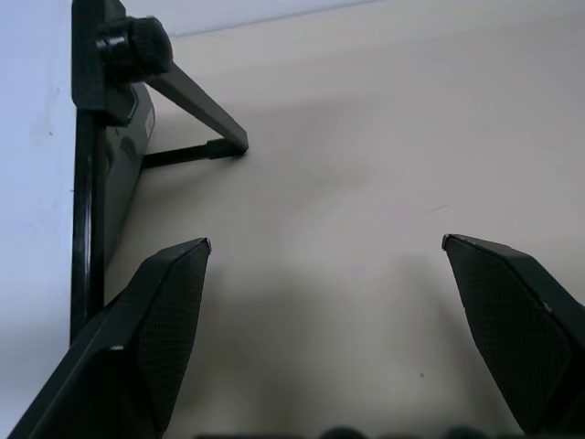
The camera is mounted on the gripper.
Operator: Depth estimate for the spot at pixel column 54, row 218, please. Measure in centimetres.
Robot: 8.9 cm
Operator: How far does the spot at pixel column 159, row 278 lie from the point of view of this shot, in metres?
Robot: 0.071 m
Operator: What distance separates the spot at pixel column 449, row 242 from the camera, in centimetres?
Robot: 10.0 cm
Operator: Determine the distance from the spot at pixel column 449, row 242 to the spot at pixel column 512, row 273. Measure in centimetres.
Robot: 2.9 cm
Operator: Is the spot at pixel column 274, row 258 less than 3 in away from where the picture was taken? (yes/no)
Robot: no
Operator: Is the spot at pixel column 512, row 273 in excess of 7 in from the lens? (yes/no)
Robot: no
